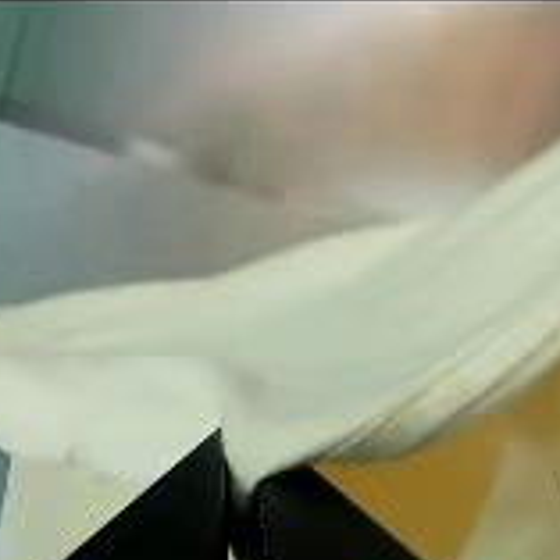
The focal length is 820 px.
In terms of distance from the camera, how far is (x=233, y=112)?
0.51 metres

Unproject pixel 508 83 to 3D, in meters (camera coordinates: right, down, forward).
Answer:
(0.084, -0.072, 0.316)

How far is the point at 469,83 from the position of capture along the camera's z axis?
33.4 cm

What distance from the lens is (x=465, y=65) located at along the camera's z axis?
338 mm

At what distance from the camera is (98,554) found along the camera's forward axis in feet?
0.35

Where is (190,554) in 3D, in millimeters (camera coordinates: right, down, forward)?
(-12, 37, 108)

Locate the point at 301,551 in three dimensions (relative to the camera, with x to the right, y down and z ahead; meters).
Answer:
(0.003, 0.037, 0.111)

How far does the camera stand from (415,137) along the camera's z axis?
35.3 cm

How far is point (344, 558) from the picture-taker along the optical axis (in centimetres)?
10.9

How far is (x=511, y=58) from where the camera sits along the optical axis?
1.045ft

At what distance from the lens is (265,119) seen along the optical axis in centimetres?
46.9

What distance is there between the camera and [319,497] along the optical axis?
0.427 feet
